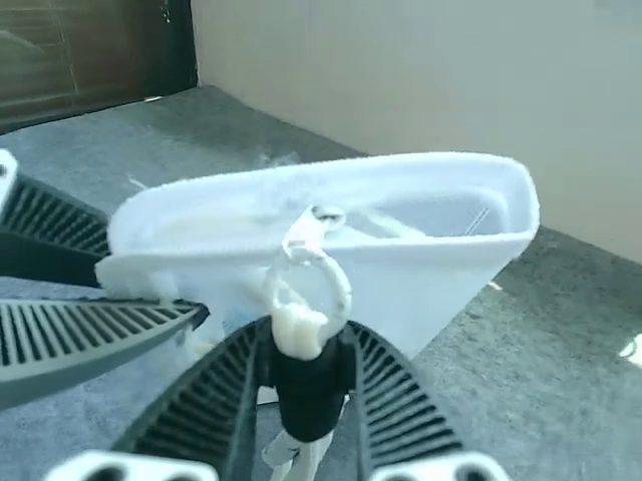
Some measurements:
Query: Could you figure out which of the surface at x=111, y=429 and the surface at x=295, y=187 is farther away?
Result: surface at x=111, y=429
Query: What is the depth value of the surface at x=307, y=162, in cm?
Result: 58.4
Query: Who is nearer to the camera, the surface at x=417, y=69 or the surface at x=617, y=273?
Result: surface at x=617, y=273
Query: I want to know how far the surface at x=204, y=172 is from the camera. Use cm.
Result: 54.7
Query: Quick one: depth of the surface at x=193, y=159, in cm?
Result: 57.2
